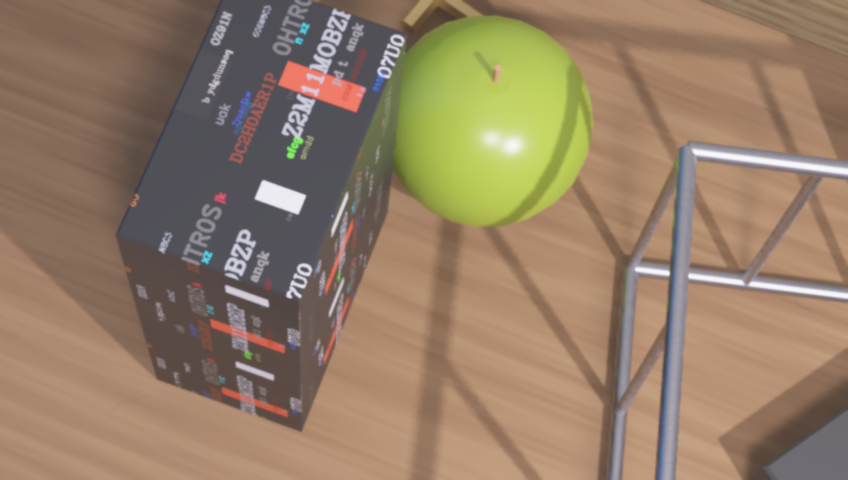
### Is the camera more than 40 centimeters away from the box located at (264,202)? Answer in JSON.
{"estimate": true}

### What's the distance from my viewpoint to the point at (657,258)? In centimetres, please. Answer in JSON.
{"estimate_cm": 74.0}

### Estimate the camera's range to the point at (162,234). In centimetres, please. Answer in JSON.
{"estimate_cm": 56.1}

